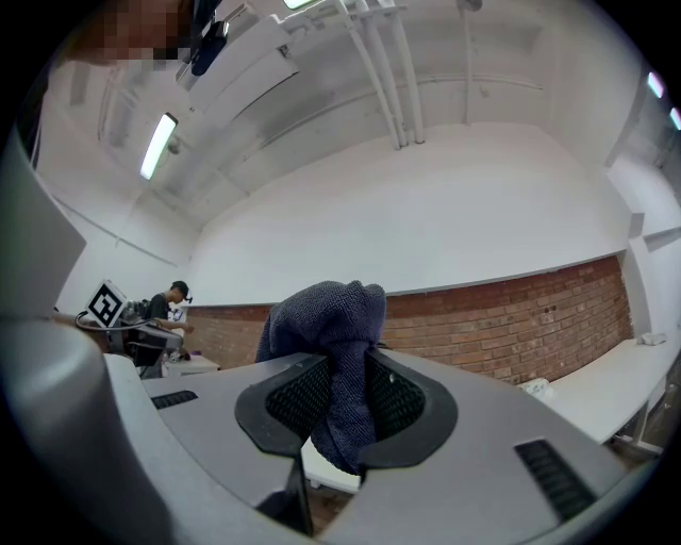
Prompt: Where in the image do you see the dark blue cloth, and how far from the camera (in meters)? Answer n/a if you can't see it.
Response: (x=332, y=342), 0.076 m

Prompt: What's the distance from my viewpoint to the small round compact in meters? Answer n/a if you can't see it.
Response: n/a

